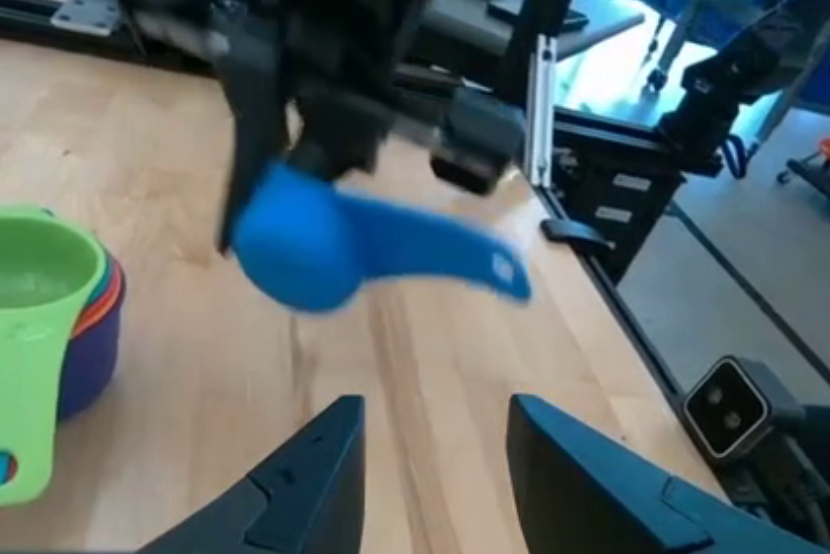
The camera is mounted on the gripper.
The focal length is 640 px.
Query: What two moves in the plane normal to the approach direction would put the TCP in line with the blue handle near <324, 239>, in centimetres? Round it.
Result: left: 3 / up: 0
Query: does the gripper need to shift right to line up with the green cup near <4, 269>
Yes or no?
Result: No.
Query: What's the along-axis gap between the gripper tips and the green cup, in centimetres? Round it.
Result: 16
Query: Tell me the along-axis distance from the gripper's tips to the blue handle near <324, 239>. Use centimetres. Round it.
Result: 15
